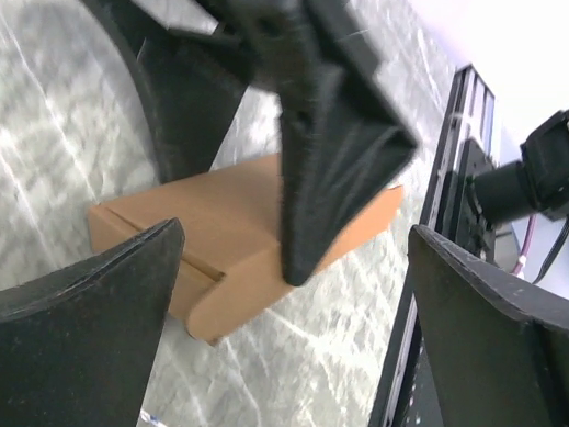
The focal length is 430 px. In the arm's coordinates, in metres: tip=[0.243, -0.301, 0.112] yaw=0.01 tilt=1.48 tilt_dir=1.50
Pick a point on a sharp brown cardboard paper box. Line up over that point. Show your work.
Sharp brown cardboard paper box: at (227, 209)
Where the gripper would land: (255, 251)
Error right in the image ≈ 0.000 m
Error up in the image ≈ 0.029 m
Image right, in the arm's axes = (cos(yaw), sin(yaw)) = (cos(0.01), sin(0.01)) = (1.000, 0.010)
Image up, in the arm's axes = (-sin(yaw), cos(yaw)) = (-0.010, 1.000)
Move = error right · image right + error up · image up = 0.000 · (1.000, 0.010) + 0.029 · (-0.010, 1.000) = (0.000, 0.029) m
Target = tip + move = (0.243, -0.301) + (0.000, 0.029) = (0.243, -0.272) m
Length of the move = √(0.000² + 0.029²) = 0.029 m
Lined up already (within 0.02 m)? 0.029 ≥ 0.02, so no
